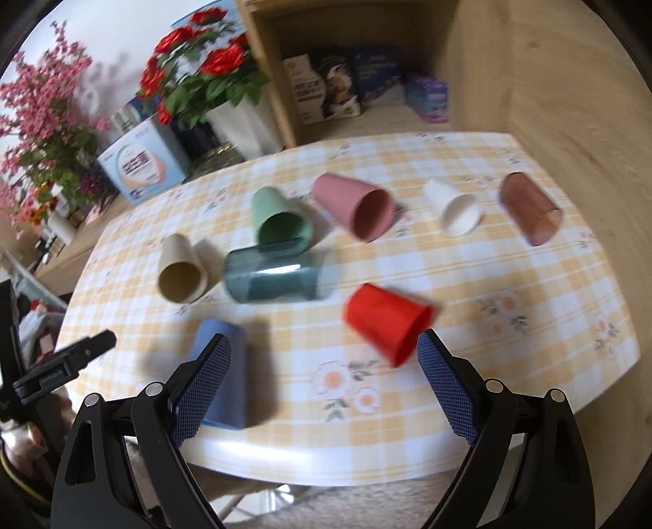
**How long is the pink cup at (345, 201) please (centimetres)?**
Approx. 11.8cm.

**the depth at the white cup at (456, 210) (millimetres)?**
Approx. 290mm.

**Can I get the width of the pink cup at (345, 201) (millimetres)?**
Approx. 60mm.

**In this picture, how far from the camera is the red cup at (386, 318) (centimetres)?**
Approx. 19.8cm.

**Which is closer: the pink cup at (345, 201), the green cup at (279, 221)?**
The pink cup.

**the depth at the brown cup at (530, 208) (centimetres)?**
Approx. 23.4cm.

